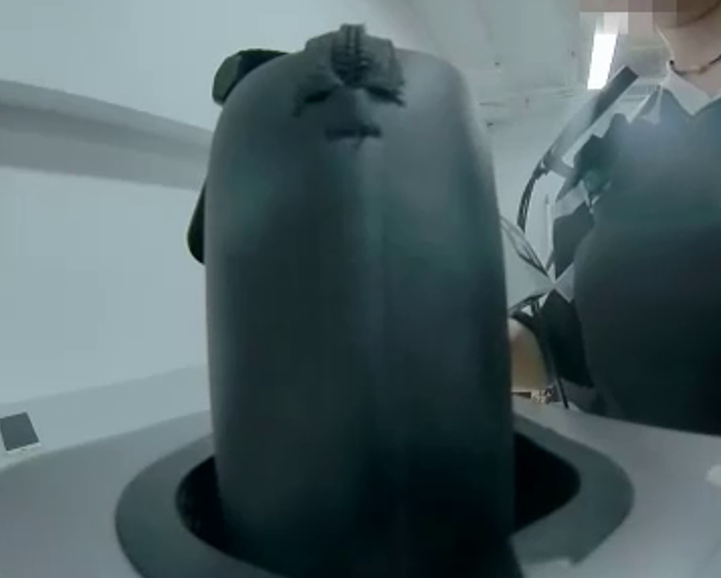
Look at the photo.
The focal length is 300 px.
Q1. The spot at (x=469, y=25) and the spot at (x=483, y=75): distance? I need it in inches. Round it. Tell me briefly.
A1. Between the spot at (x=469, y=25) and the spot at (x=483, y=75), the distance is 35 inches.

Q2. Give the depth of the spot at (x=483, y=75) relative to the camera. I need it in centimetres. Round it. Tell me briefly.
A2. The z-distance from the camera to the spot at (x=483, y=75) is 289 centimetres.

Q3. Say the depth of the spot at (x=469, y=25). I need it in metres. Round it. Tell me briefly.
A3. From the viewpoint of this photo, the spot at (x=469, y=25) is 2.11 metres away.

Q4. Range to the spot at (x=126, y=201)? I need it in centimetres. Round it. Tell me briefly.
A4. From where the picture was taken, the spot at (x=126, y=201) is about 76 centimetres away.

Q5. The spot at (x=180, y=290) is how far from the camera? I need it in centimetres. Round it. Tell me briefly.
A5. The spot at (x=180, y=290) has a depth from the camera of 93 centimetres.

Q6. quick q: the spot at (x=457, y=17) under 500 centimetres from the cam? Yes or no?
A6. Yes.

